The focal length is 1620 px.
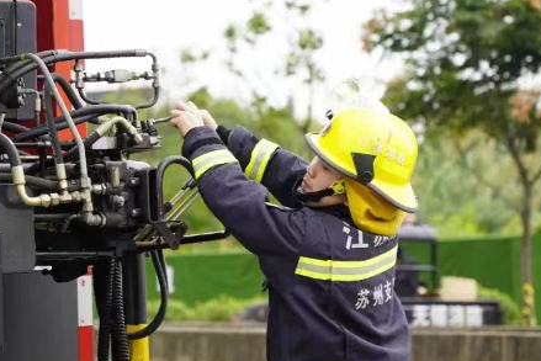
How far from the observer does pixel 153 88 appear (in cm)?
467

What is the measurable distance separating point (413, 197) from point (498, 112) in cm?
1508

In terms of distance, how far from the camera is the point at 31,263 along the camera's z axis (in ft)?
12.9

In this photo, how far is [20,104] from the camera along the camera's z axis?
446 centimetres

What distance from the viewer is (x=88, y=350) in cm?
535

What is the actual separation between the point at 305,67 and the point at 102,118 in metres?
21.4

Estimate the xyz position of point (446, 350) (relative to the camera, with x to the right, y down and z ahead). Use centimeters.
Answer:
(134, 130, 1242)

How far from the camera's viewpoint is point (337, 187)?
4.74 meters

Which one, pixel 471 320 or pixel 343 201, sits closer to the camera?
pixel 343 201

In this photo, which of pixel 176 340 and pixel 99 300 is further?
pixel 176 340

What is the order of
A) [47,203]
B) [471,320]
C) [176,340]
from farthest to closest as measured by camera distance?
[471,320] > [176,340] > [47,203]

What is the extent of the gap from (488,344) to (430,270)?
33.3 ft

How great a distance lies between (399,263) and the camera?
22250 mm

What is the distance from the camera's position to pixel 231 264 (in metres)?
27.8

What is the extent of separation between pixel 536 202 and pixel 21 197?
32.9m

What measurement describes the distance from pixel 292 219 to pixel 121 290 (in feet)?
1.86

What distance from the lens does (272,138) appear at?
2720cm

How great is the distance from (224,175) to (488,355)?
304 inches

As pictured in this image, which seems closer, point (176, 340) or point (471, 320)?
point (176, 340)

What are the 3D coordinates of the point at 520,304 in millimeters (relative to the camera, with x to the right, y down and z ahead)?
(3491, 1738, 22749)

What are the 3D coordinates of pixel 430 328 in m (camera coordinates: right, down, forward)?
(1.30, 1.20, 13.23)

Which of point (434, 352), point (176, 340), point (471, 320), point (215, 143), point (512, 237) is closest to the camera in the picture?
point (215, 143)

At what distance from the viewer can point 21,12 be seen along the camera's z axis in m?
4.76
